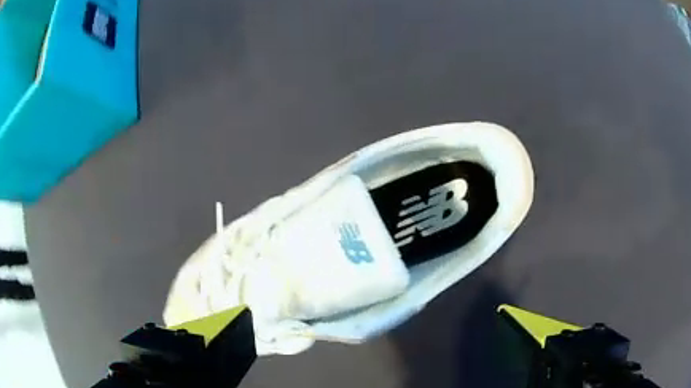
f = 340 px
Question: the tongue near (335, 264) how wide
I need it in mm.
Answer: 54

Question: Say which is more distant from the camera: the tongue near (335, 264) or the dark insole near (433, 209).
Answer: dark insole

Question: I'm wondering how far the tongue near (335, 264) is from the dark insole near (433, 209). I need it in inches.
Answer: 3.3

